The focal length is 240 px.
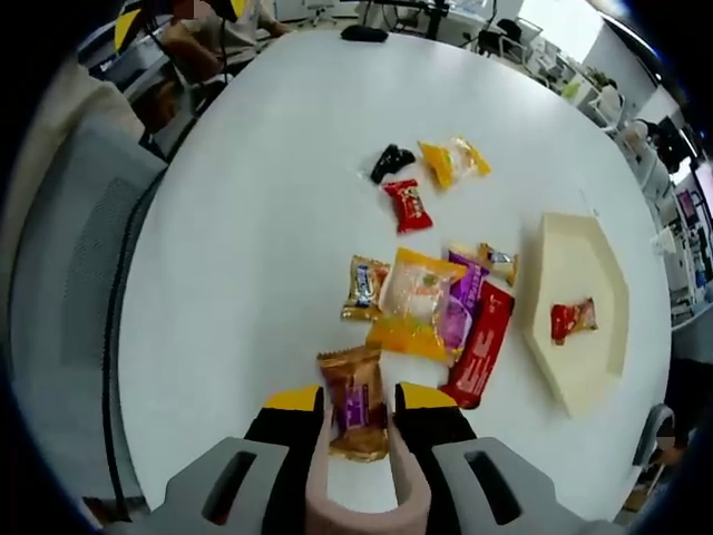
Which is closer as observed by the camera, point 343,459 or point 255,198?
point 343,459

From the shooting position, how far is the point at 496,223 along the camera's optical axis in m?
0.189

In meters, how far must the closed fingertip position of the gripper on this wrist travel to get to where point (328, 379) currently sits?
0.035

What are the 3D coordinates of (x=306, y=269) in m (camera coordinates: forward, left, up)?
(0.168, 0.039, 0.005)

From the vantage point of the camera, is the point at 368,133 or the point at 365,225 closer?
the point at 365,225

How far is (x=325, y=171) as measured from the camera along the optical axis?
0.633 feet

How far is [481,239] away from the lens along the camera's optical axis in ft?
0.600

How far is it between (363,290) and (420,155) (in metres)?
0.146

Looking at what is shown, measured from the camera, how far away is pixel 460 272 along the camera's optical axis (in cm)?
15.4

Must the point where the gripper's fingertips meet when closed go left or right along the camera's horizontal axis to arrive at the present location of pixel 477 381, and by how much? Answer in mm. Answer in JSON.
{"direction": "right", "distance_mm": 72}

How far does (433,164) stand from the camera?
0.186 m

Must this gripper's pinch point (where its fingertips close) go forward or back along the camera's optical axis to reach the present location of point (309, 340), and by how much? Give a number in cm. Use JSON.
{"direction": "forward", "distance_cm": 2.7}

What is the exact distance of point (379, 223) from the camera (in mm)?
181

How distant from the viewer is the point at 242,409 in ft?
0.451

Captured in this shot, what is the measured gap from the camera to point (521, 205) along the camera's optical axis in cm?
19.8

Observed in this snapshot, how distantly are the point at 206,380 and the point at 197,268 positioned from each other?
9.2 centimetres

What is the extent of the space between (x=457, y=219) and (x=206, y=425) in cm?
27.1

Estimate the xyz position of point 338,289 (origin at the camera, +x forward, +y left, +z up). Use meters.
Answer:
(0.166, 0.016, -0.010)

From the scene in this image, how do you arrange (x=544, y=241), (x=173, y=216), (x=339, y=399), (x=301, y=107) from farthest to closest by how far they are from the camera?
1. (x=301, y=107)
2. (x=173, y=216)
3. (x=544, y=241)
4. (x=339, y=399)

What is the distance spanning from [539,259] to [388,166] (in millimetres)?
154

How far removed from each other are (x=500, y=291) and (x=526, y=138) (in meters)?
0.258

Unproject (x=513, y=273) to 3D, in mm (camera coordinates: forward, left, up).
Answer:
(170, -129, 2)

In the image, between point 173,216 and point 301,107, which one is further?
point 301,107

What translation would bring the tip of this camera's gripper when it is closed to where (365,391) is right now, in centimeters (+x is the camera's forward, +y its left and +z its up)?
(0.5, 0.8, -1.6)

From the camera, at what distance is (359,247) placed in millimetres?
175

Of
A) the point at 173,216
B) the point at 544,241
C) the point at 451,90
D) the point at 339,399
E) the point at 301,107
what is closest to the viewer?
the point at 339,399

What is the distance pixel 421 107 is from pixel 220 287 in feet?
0.960
